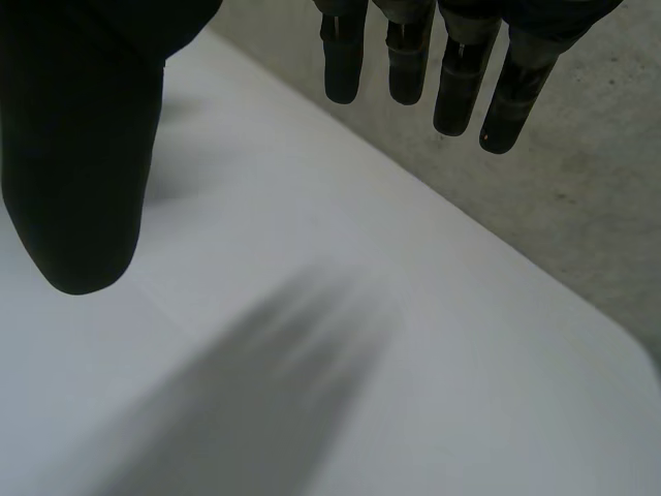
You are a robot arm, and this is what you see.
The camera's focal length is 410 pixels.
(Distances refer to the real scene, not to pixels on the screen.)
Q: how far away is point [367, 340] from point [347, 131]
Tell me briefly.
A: Straight line: 48.5cm.
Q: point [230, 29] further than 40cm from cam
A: yes
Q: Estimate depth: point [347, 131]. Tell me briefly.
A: Close to 71.4cm.
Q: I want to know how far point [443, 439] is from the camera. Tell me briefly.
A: 27.2cm or so.
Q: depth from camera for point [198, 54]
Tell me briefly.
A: Looks like 66.8cm.
